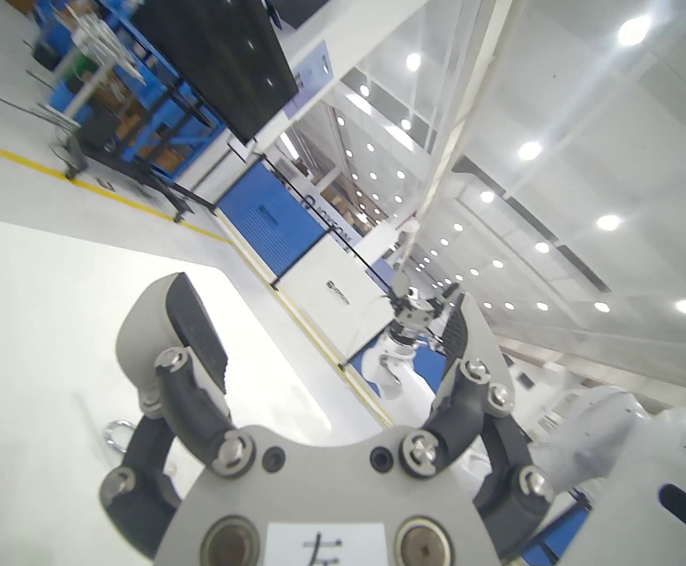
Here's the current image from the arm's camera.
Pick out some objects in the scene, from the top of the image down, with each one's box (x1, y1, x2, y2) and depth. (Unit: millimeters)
large black screen: [131, 0, 297, 144], 1855 mm
black wheeled stand: [65, 78, 214, 222], 1752 mm
blue partition panel: [217, 163, 325, 275], 3476 mm
white partition panel: [279, 236, 393, 358], 3307 mm
silver metal ring: [103, 420, 136, 454], 270 mm
silver metal ring: [394, 517, 452, 566], 49 mm

